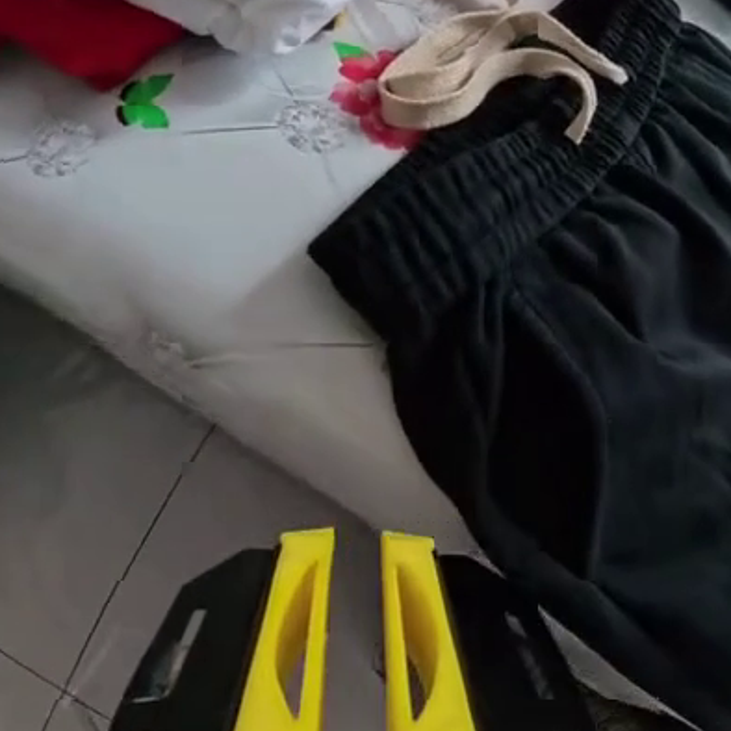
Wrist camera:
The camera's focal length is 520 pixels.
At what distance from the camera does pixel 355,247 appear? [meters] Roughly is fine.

0.21m

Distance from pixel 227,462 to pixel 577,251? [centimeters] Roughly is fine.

83cm

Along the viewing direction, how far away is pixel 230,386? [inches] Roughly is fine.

9in

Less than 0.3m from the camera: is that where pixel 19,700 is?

No

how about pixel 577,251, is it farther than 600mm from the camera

No

